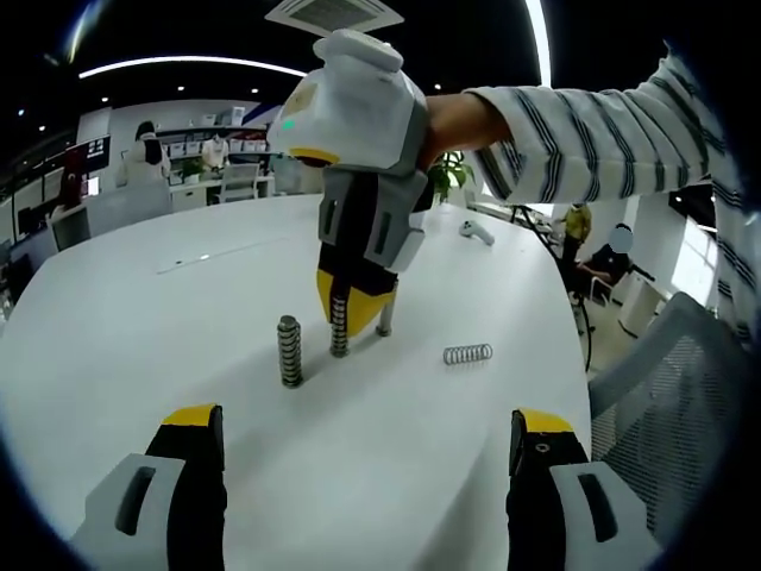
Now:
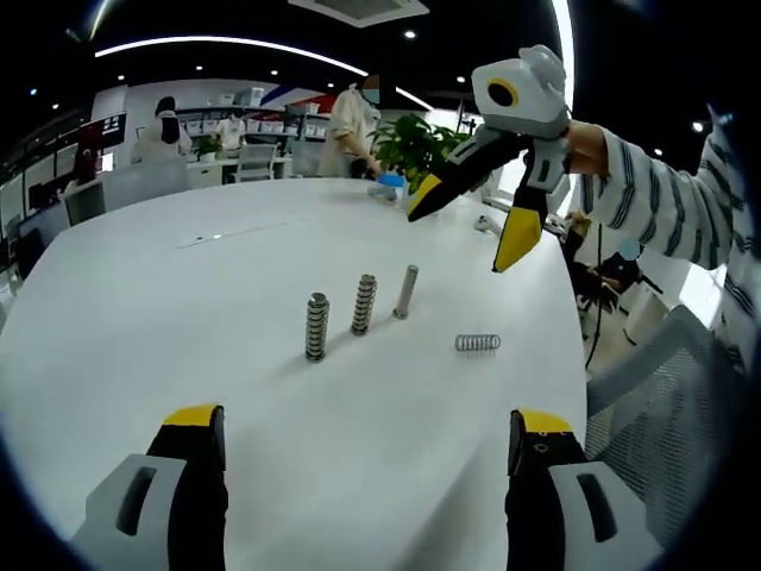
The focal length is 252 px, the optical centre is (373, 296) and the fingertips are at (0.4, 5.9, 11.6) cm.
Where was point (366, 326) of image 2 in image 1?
[346, 347]
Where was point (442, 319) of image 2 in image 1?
[429, 332]
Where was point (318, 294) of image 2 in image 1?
[287, 317]
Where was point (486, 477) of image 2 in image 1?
[491, 481]
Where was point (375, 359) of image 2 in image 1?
[357, 382]
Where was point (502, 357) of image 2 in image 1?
[495, 364]
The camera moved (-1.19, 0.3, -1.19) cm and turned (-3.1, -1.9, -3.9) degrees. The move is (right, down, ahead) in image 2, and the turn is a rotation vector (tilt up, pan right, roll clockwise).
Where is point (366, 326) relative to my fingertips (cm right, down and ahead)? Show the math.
In image 1: (346, 347)
Lens distortion: too large to triangulate
Depth by eye ≈ 23.0 cm
Right of the camera = (x − centre x) × depth / focal length = (366 − 373) × 23.0 / 252 = -0.6 cm
Down from the camera = (y − centre y) × depth / focal length = (326 − 296) × 23.0 / 252 = 2.7 cm
Offset = (right, down, depth) − fingertips = (-0.6, 2.7, 23.0) − (0.4, 5.9, 11.6) = (-1.0, -3.2, 11.4) cm
Would closing now pinch that exact spot? no
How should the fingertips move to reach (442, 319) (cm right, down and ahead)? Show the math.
In image 1: (429, 332)
Lens distortion: small
With the camera's turn undone = (429, 332) rotated by (3.1, 1.9, 3.9) degrees = (435, 322)
Disparity in x = 435 − 442 = -7 px, too small to triangulate
Depth by eye ≈ 28.0 cm
Right of the camera ≈ 7.9 cm
Down from the camera ≈ 2.6 cm
Offset = (right, down, depth) − fingertips = (7.9, 2.6, 28.0) − (0.4, 5.9, 11.6) = (7.5, -3.3, 16.4) cm
Would closing now pinch that exact spot? no
